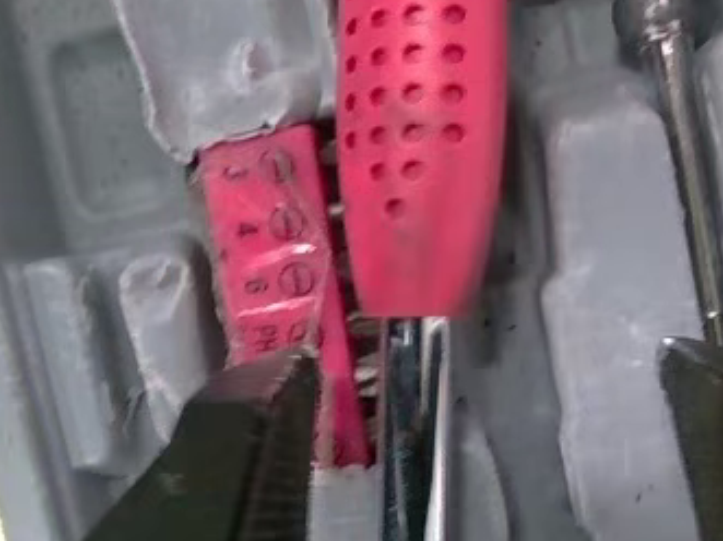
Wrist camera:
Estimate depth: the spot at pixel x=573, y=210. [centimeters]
11.1 centimeters.

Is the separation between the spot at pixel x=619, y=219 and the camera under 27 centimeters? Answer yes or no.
Yes.

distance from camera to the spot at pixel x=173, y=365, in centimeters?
12.1 centimeters.

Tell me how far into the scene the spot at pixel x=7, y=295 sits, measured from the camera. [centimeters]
12.4 centimeters.

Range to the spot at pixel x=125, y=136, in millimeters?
125 millimeters.

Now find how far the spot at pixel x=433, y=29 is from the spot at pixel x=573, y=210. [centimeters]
2.9 centimeters.

